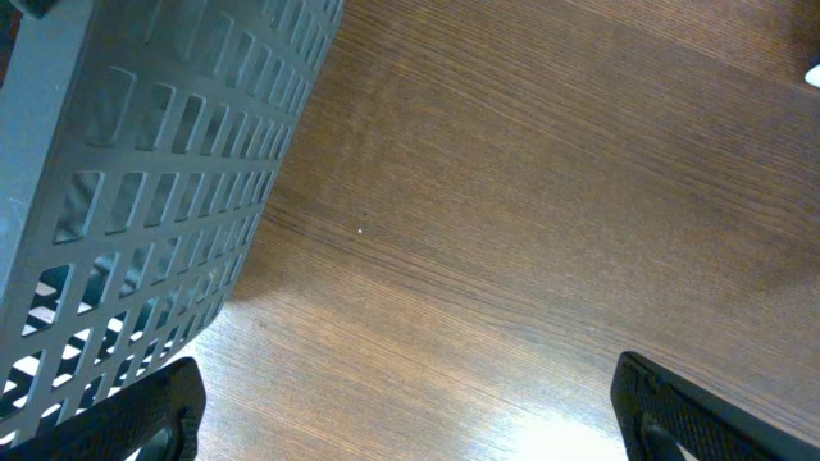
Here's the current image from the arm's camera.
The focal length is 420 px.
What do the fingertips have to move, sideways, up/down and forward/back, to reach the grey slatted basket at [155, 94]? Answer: 3.7in left, then 2.0in up, then 3.5in forward
